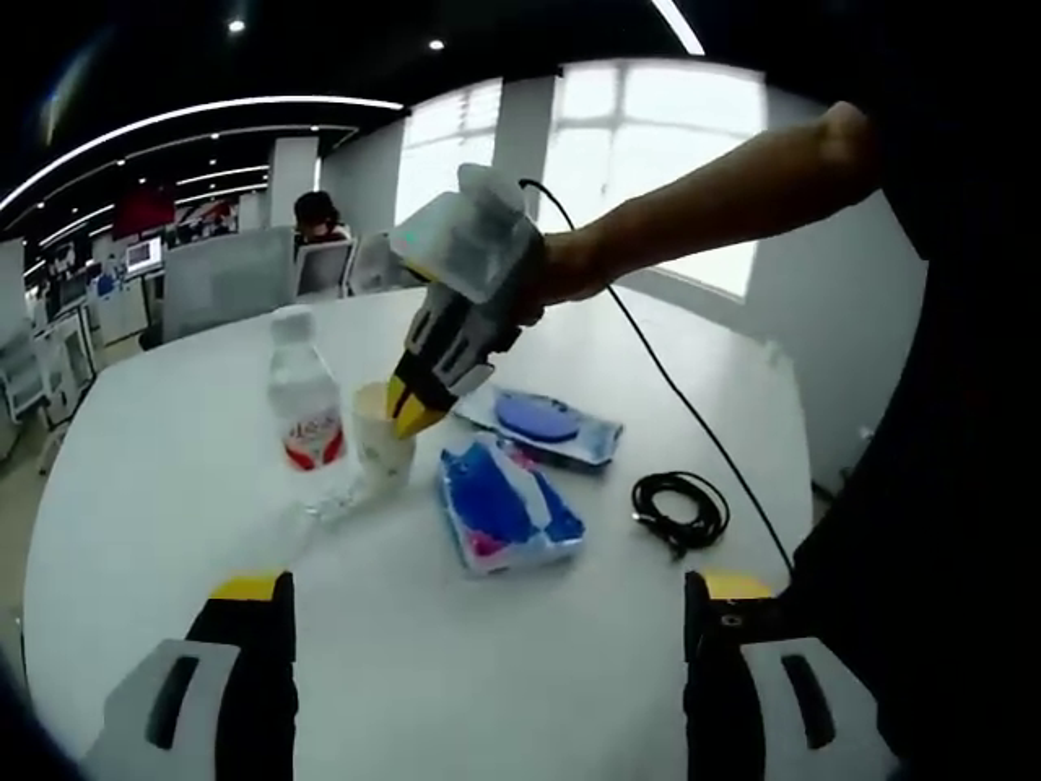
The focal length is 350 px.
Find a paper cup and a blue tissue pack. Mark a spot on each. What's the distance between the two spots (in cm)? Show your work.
Paper cup: at (384, 456), depth ≈ 28.6 cm
Blue tissue pack: at (511, 521), depth ≈ 26.8 cm
Difference across the image ≈ 12.0 cm
Depth difference = 28.6 - 26.8 = 1.8 cm
Distance = √(difference across the image² + depth difference²) = √(12.0² + 1.8²) = 12.1 cm
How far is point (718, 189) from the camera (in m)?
0.167
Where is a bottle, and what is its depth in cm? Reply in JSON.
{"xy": [301, 383], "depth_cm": 20.2}
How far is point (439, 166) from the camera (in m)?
3.079
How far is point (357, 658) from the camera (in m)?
0.173
